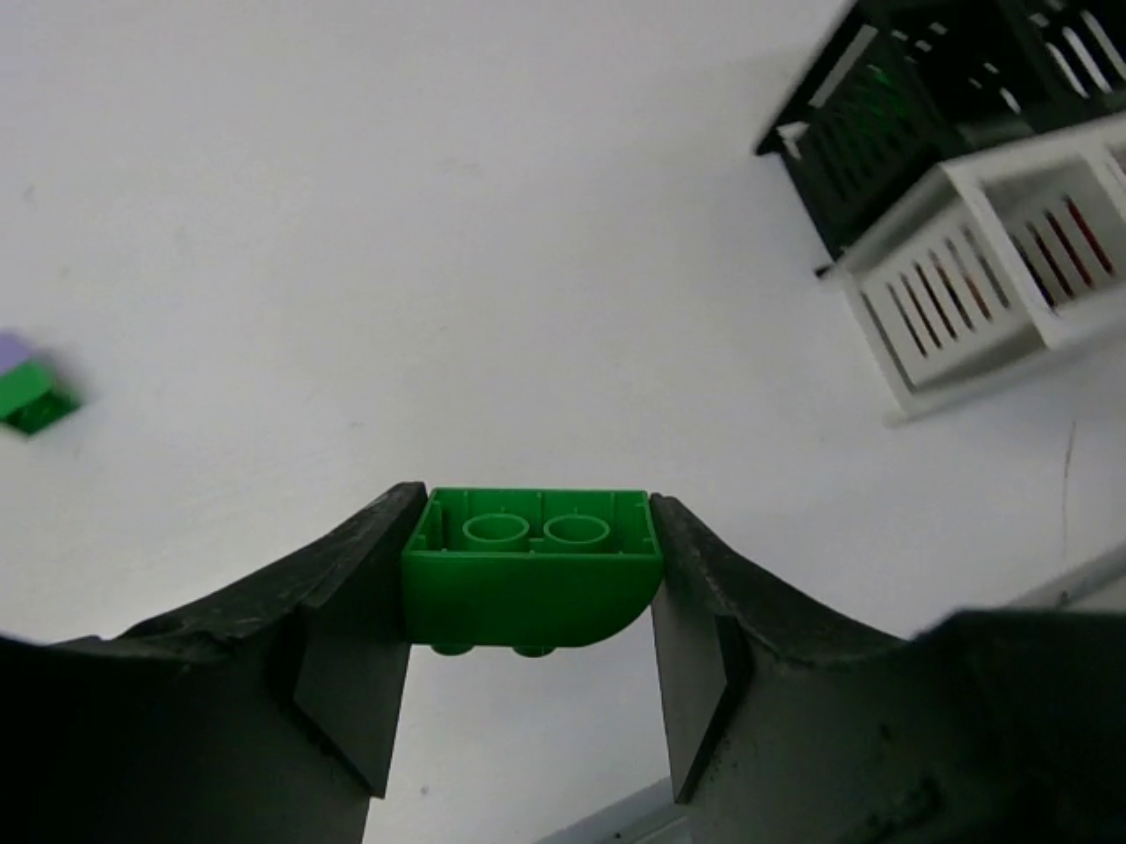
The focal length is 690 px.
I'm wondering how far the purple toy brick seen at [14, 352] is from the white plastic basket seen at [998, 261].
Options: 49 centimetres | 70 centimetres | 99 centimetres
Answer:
49 centimetres
